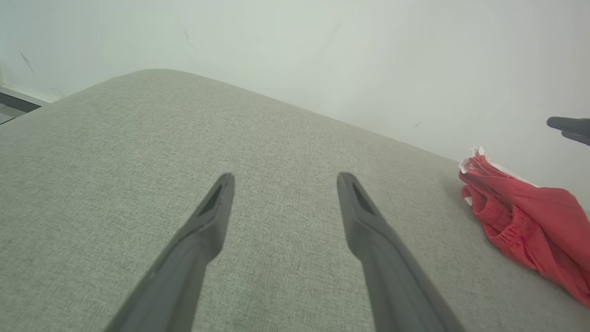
(1) depth from camera for the garment at pixel (536,226)
Use inches. Roughly is fine. Answer in JSON.
Solution: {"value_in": 10}
(2) depth from camera for the surface at (551,180)
Use inches. Roughly is fine. Answer in JSON.
Solution: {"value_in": 27}
(3) depth from camera for the surface at (267,161)
Use inches. Roughly is fine. Answer in JSON.
Solution: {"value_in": 11}
(4) depth from camera for the surface at (570,176)
Use inches. Roughly is fine. Answer in JSON.
Solution: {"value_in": 26}
